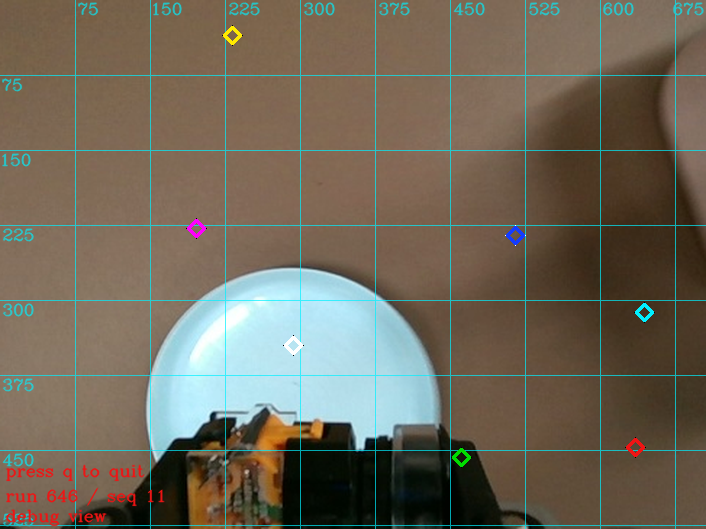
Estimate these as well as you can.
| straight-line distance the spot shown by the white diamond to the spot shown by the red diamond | 0.243 m |
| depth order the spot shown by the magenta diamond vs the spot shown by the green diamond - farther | The spot shown by the magenta diamond |
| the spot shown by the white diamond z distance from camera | 0.368 m |
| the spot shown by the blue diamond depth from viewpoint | 0.377 m |
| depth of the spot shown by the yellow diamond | 0.373 m |
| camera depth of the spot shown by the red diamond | 0.379 m |
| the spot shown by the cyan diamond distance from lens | 0.379 m |
